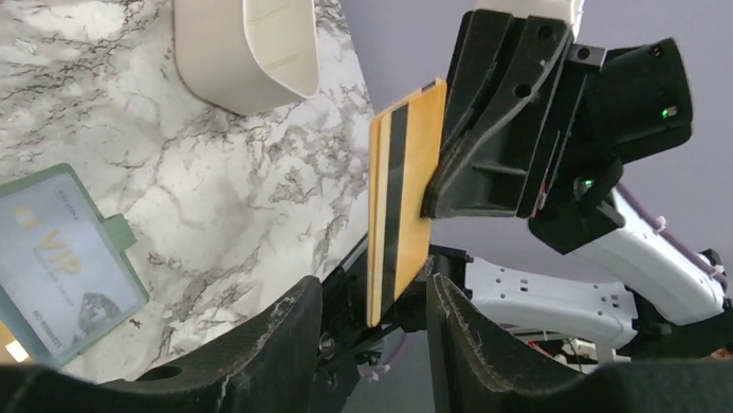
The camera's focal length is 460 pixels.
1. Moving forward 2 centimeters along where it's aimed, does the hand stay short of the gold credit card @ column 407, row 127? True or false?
true
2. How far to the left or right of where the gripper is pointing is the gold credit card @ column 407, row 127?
To be in line with the gold credit card @ column 407, row 127, the fingertips should slide 0.011 meters to the right.
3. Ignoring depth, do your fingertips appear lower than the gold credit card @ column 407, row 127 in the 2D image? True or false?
True.
